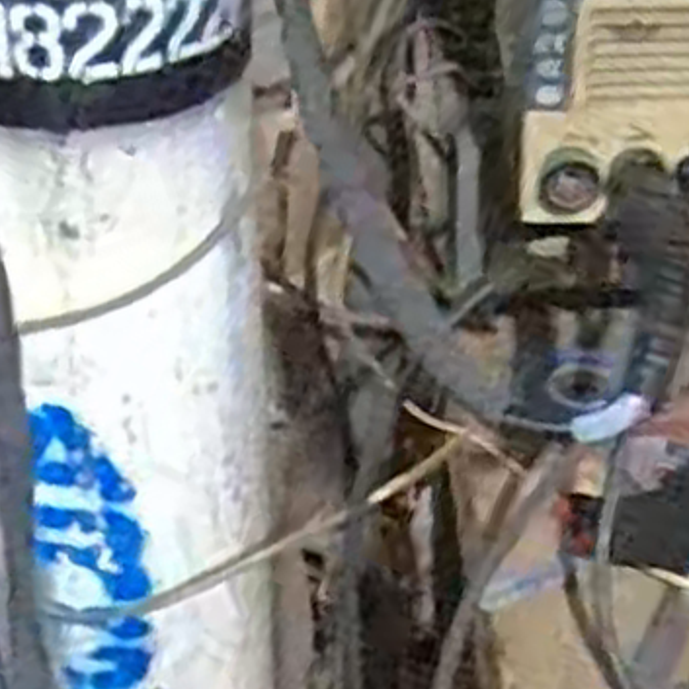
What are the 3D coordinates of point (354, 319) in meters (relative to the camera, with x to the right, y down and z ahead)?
(0.008, -0.020, 1.090)

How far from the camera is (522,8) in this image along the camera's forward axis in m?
0.721

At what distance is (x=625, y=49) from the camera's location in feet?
2.302

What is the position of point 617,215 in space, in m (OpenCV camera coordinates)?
(0.147, -0.069, 0.765)

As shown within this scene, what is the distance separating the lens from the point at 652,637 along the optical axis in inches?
30.86

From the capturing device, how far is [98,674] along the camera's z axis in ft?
3.549

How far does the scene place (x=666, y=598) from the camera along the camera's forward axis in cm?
79.3

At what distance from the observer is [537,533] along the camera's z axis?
0.828 metres

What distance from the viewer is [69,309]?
86.8cm

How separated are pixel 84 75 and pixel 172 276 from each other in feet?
0.508

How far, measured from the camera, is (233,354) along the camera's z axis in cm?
96.4

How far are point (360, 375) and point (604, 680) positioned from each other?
1.520 feet

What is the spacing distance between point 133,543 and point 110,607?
0.222 feet

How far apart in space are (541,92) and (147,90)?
0.747 ft

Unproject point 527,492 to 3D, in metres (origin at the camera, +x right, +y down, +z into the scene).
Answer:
(0.108, 0.087, 0.845)

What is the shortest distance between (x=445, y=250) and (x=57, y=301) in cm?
25.1

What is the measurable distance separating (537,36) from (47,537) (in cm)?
50.4

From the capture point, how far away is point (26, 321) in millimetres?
861
